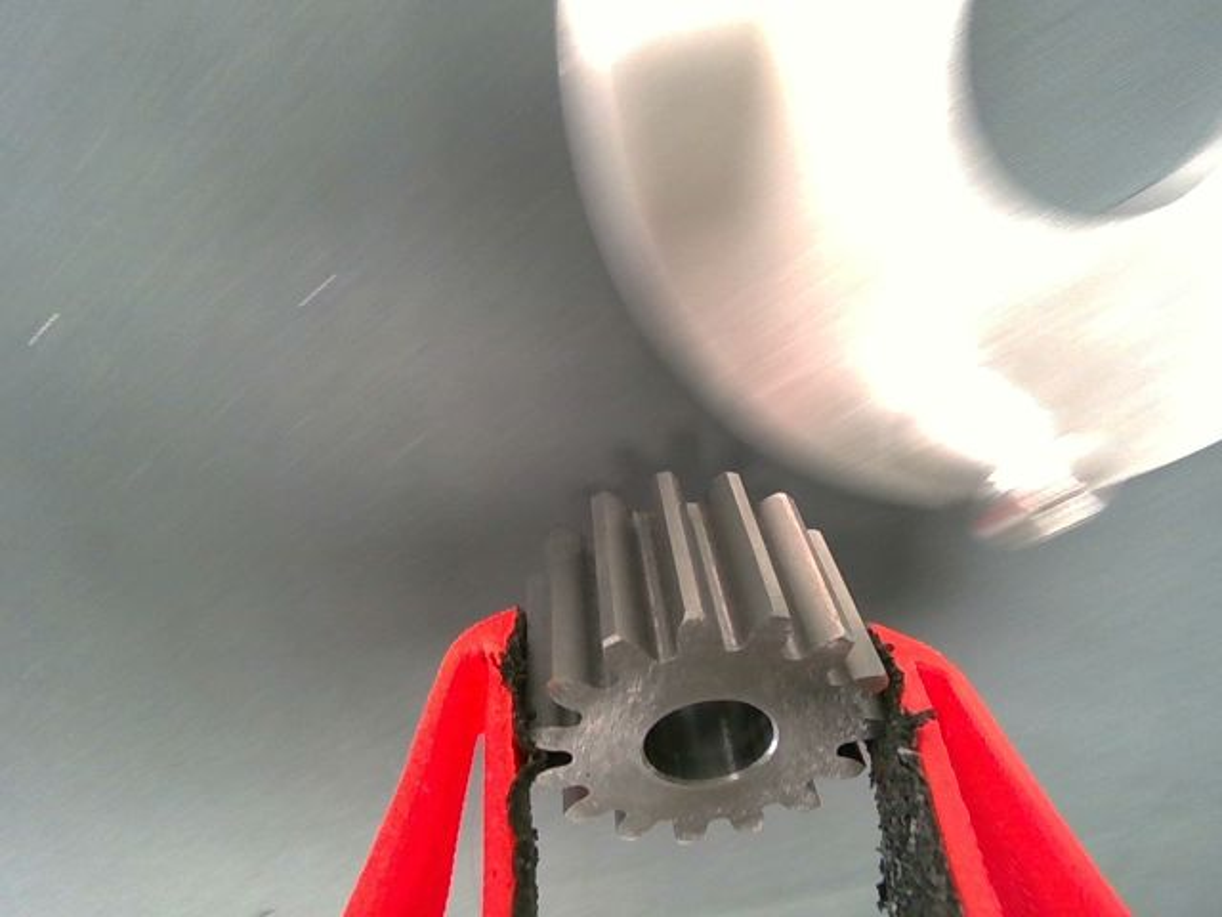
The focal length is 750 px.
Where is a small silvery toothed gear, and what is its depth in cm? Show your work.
Pixel: (707, 669)
Edges: (531, 663), (872, 647)
Size in pixels = √((872 − 531)² + (663 − 647)²) = 341 px
Actual size ≈ 3.8 cm
Depth = focal length × actual size / size in pixels = 750 × 3.8 / 341 = 8.4 cm
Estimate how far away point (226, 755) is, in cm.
13.9
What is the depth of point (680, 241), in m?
0.095
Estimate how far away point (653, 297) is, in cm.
10.5
